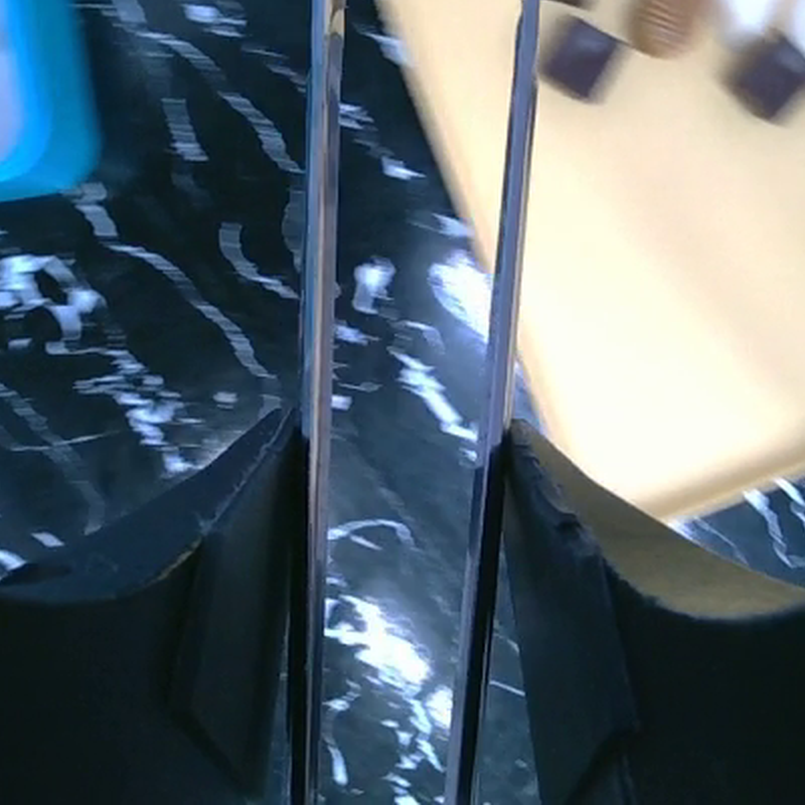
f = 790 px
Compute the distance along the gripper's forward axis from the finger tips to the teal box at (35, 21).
19 centimeters in the pointing direction.
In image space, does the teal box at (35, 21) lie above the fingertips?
Yes.
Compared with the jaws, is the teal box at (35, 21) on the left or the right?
My answer: left.
